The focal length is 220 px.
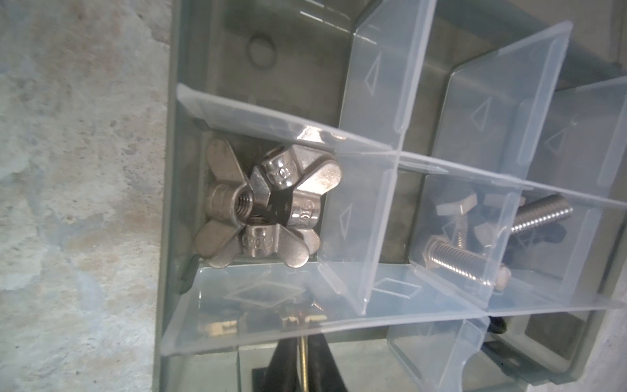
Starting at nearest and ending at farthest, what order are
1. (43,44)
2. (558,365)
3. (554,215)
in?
(43,44) → (554,215) → (558,365)

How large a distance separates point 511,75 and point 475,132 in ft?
0.090

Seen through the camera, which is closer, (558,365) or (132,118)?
(132,118)

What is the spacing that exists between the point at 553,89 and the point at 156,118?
181 mm

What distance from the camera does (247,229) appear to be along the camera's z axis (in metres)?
0.106

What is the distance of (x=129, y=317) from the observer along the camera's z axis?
109 millimetres

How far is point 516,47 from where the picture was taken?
12.1 cm

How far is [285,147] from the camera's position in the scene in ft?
0.355

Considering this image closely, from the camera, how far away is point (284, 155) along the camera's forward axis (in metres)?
0.106

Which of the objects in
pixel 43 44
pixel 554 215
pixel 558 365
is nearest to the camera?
pixel 43 44

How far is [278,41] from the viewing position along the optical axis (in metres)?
0.116

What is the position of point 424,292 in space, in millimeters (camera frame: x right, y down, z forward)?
(60, 49, 120)

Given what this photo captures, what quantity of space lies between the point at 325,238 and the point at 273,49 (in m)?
0.098

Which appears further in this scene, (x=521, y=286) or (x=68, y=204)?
(x=521, y=286)

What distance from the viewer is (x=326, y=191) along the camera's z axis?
0.117 metres

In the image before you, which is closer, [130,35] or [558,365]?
[130,35]

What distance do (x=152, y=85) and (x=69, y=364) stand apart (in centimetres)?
14.0

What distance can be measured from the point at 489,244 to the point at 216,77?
0.521ft

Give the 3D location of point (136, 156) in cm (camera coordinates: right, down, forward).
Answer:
(-8.6, -1.8, 10.3)

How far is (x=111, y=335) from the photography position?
0.352 feet

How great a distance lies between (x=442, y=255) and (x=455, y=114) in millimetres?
83

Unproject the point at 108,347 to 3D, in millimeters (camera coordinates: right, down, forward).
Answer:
(-111, 76, 107)

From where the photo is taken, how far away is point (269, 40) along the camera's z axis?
4.51 inches
